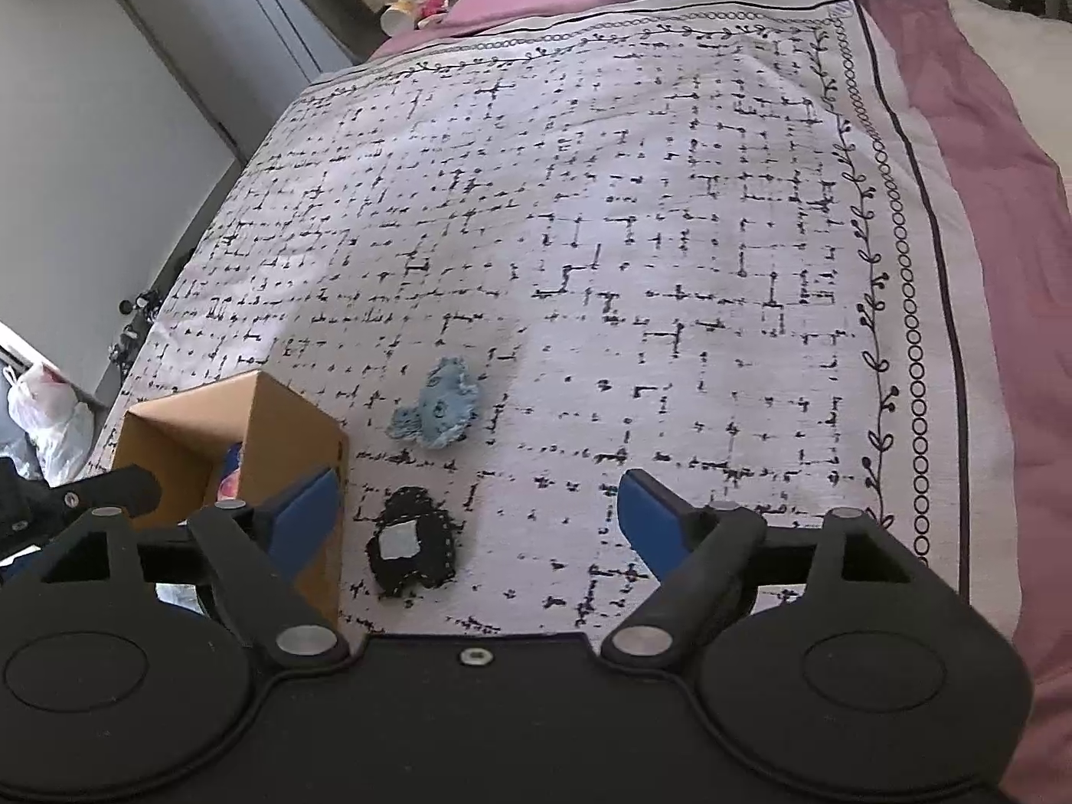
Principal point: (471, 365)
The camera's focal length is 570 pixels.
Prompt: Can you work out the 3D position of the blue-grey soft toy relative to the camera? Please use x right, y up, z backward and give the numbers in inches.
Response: (-0.8, -1.8, -13.4)

